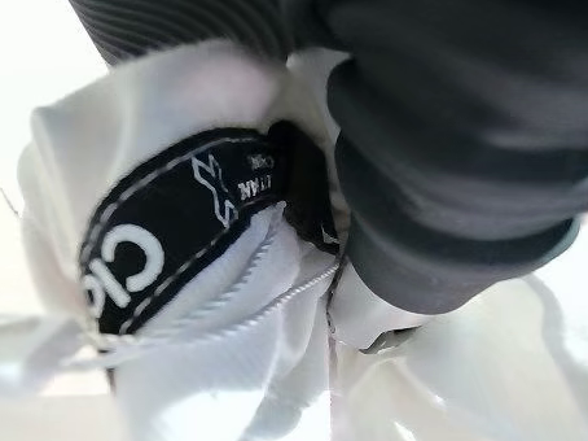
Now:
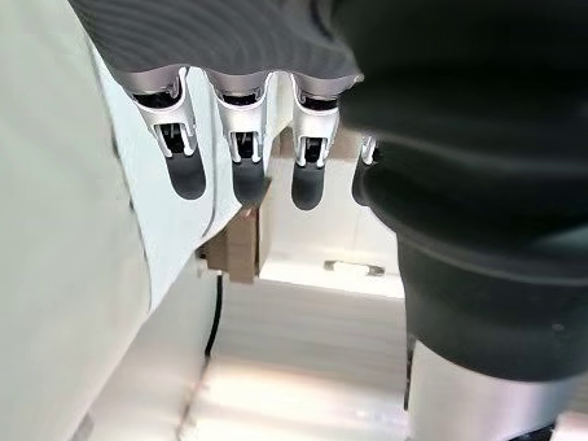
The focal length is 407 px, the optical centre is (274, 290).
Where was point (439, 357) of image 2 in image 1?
on the gripper
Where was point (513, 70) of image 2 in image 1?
on the gripper
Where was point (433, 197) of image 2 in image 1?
on the gripper
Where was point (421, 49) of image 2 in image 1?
on the gripper
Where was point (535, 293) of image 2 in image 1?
on the gripper
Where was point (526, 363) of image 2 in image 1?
on the gripper
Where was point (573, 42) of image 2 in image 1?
on the gripper
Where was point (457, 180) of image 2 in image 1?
on the gripper
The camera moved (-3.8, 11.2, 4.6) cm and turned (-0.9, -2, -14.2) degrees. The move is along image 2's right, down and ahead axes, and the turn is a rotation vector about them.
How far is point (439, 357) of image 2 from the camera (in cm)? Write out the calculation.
Same point in image 1: it moves with the camera, so can't triangulate
Depth by eye: about 6.9 cm
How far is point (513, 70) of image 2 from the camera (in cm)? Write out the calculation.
Same point in image 1: it moves with the camera, so can't triangulate
Depth by eye: about 4.5 cm
